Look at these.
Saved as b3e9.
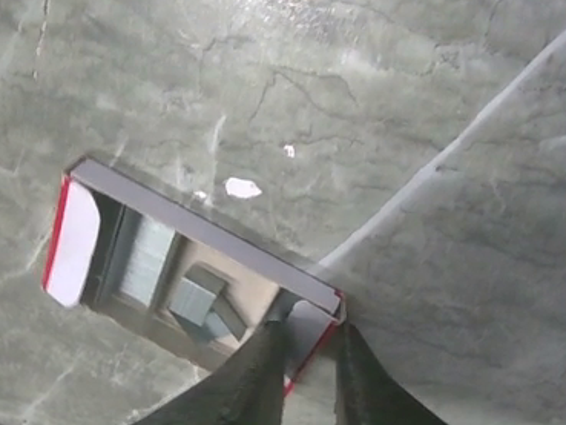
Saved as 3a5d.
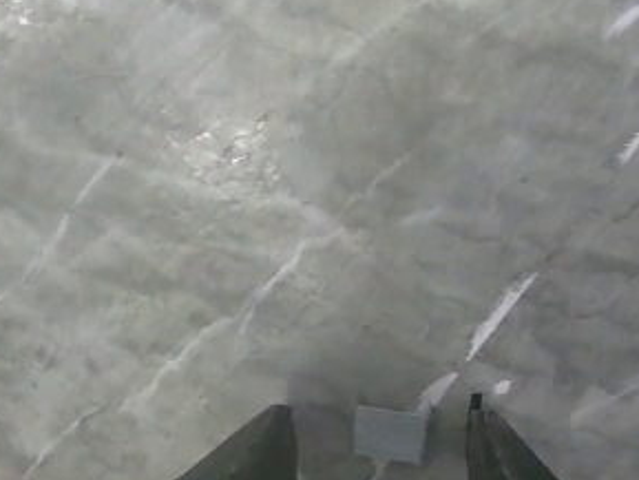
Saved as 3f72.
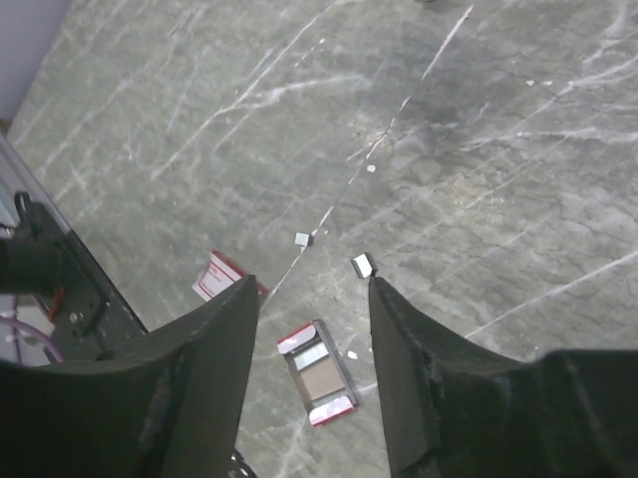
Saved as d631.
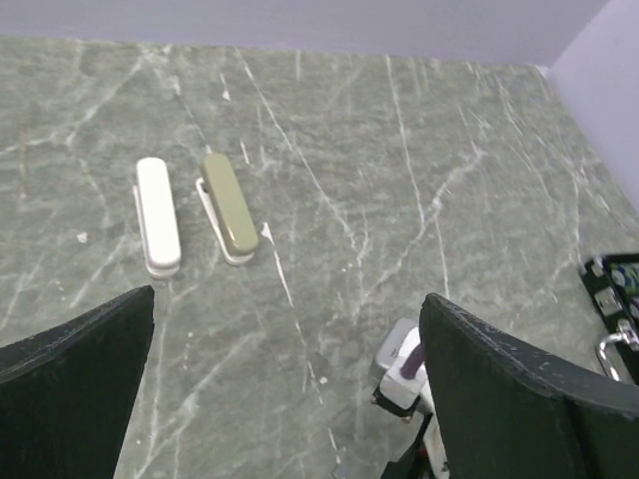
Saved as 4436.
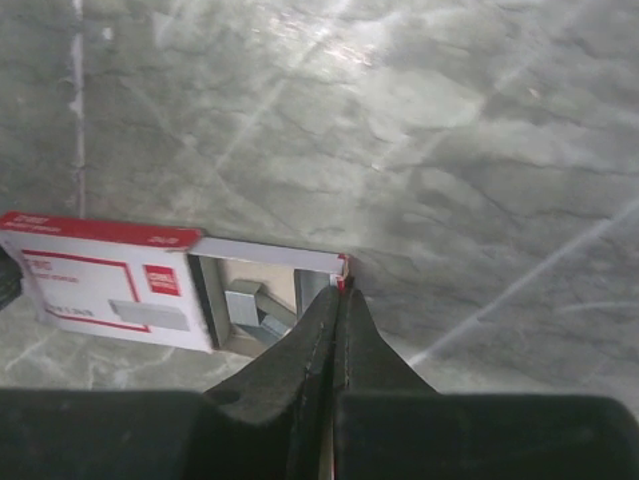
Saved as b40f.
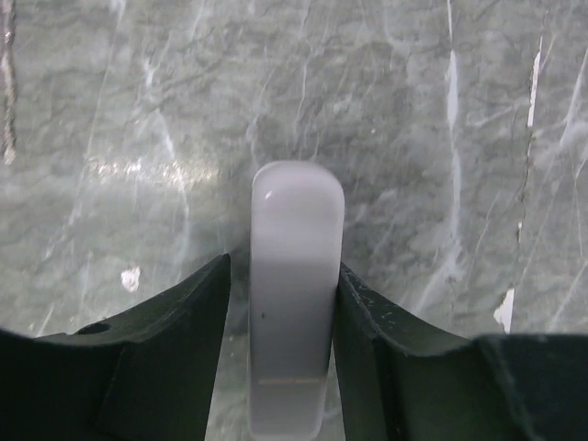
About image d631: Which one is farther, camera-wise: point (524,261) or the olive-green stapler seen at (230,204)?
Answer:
Point (524,261).
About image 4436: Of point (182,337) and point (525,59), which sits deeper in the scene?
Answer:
Point (182,337).
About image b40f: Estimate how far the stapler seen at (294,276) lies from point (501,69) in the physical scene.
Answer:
Approximately 0.137m.
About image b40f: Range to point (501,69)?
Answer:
Approximately 0.161m.
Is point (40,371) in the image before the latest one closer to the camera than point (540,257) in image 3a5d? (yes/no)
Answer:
No.
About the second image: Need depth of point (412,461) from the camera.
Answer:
Approximately 0.150m.
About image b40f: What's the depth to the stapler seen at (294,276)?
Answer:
Approximately 0.111m.
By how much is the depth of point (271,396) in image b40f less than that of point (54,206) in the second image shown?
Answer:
0.025m.
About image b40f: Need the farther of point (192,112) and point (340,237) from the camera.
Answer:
Point (192,112).
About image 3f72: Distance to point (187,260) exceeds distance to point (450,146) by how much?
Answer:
Approximately 0.099m.
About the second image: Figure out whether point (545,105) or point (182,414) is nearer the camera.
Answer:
Point (545,105).
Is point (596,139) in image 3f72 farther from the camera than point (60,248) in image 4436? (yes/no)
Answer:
Yes.
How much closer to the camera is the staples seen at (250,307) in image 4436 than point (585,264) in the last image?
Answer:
0.024m.
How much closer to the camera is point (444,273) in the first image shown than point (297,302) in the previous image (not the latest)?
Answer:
0.022m.
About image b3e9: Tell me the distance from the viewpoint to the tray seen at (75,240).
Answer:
Approximately 0.149m.
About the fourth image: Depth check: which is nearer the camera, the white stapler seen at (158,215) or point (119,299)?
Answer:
Point (119,299).
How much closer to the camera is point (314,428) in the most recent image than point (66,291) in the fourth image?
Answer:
0.263m.
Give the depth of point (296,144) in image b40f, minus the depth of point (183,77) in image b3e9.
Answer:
0.029m.
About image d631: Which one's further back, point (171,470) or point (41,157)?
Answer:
Point (41,157).
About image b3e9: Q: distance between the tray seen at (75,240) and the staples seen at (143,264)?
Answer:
Approximately 0.017m.
